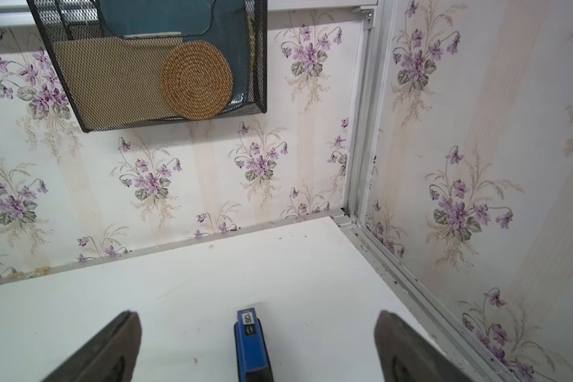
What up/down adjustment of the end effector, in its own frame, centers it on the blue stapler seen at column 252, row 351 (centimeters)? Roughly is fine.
19 down
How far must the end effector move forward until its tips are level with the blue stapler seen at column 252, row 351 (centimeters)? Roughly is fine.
10
